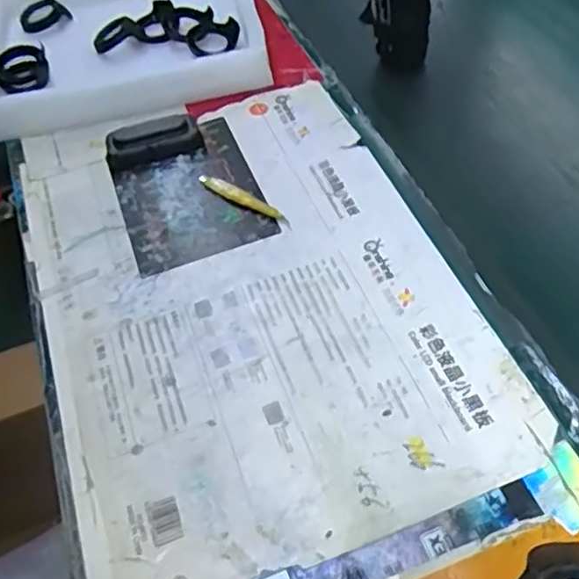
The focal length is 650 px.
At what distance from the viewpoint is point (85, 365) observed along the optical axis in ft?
1.92

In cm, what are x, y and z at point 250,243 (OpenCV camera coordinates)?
(-3.8, -4.6, 66.4)

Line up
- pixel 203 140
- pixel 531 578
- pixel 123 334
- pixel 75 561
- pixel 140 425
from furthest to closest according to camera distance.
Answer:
pixel 203 140 → pixel 123 334 → pixel 140 425 → pixel 75 561 → pixel 531 578

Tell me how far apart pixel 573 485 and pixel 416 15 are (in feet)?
1.95

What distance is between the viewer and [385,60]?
2.783ft

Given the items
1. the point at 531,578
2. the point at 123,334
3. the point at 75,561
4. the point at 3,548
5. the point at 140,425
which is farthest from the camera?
the point at 3,548

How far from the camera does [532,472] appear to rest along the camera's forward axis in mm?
469

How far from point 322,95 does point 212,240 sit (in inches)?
9.93

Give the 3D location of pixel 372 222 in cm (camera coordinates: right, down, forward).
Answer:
(8.3, -6.7, 65.7)

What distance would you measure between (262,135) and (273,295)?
23.8cm

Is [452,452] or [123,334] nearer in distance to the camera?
[452,452]

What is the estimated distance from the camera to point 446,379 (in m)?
0.53

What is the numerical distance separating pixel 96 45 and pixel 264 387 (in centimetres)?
55.4

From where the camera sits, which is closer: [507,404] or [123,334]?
[507,404]

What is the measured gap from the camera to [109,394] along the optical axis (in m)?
0.56

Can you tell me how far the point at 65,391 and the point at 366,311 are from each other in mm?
272

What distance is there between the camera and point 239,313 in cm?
60.6

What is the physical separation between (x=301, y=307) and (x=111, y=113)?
1.293 ft

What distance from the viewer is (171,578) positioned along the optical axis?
17.96 inches

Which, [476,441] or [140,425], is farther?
[140,425]

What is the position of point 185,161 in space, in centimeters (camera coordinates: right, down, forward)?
(-11.7, -14.5, 75.8)

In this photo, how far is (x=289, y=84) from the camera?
0.83 metres

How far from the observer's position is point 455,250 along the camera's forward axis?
0.61 meters
